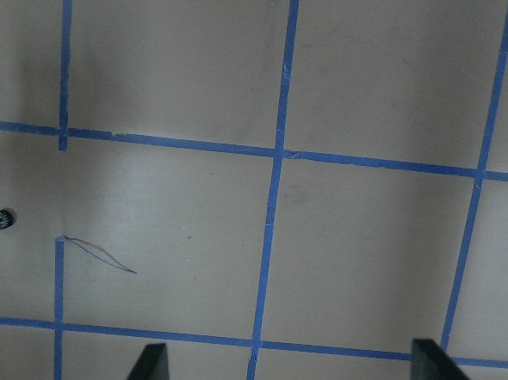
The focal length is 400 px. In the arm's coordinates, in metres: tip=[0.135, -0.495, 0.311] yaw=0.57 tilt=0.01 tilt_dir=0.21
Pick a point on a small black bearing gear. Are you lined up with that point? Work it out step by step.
Small black bearing gear: pixel (2, 218)
Spot straight below the gripper: (265, 224)
Error right in the image ~ -0.305 m
Error up in the image ~ 0.015 m
Image right, in the arm's axes = (cos(yaw), sin(yaw)) = (cos(0.57), sin(0.57)) = (0.842, 0.540)
Image up, in the arm's axes = (-sin(yaw), cos(yaw)) = (-0.540, 0.842)
Move = error right * image right + error up * image up = -0.305 * (0.842, 0.540) + 0.015 * (-0.540, 0.842) = (-0.265, -0.152) m
Target = tip + move = (0.135, -0.495) + (-0.265, -0.152) = (-0.130, -0.647) m
Length of the move = sqrt((-0.265)**2 + (-0.152)**2) = 0.305 m
Lined up (within 0.02 m)? 0.305 >= 0.02, so no
